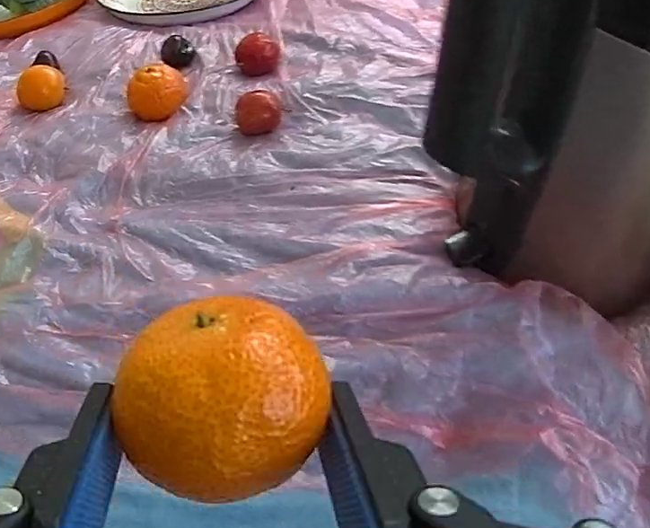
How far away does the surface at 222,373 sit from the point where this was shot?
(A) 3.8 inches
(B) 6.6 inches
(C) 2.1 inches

(A)

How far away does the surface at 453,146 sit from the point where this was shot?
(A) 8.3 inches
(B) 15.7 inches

(A)

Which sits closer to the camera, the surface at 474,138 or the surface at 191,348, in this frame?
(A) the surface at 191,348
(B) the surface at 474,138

(A)

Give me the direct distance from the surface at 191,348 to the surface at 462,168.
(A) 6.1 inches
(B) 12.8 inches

(A)

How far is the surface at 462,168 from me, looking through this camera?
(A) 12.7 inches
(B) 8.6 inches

(B)

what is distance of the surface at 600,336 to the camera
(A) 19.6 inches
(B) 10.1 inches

(B)

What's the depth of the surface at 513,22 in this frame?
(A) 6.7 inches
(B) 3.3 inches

(A)

